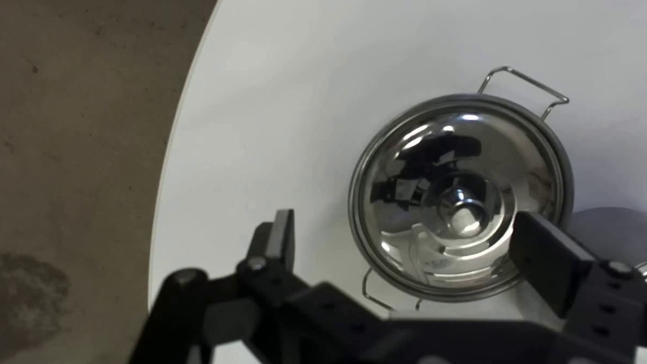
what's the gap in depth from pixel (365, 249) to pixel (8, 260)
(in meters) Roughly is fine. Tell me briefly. Just about 0.98 metres.
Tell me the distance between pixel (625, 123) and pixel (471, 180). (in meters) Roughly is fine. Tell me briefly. 0.10 metres or so.
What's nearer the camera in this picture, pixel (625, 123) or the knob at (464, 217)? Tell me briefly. The knob at (464, 217) is the nearer one.
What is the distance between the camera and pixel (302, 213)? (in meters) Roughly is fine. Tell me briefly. 0.24 metres.
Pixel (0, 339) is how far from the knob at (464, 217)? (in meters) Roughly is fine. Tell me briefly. I get 1.60 metres.
